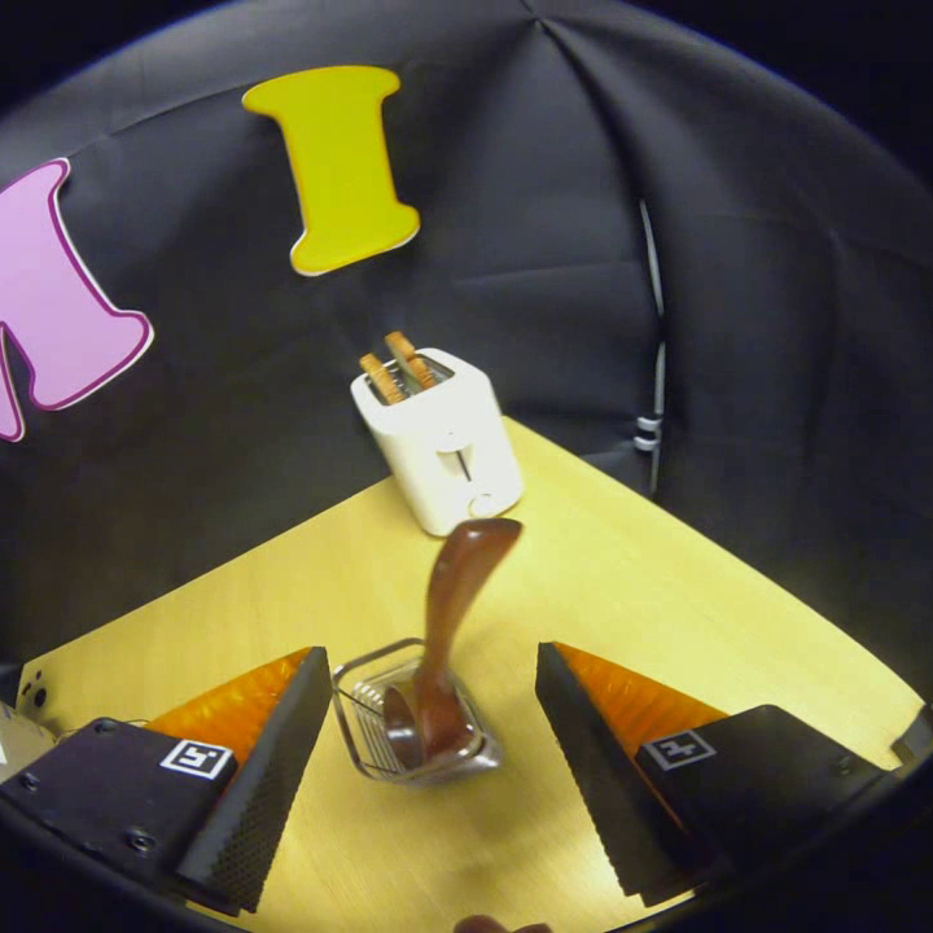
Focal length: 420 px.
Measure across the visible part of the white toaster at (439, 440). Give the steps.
Physical span ≈ 12.0 cm
Endpoints: (388, 464), (501, 413)
Span in pixels = √((501 - 388)² + (464 - 413)²) = 124 px
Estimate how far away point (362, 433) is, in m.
0.545
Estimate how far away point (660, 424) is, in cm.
57.4
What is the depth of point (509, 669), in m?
0.294
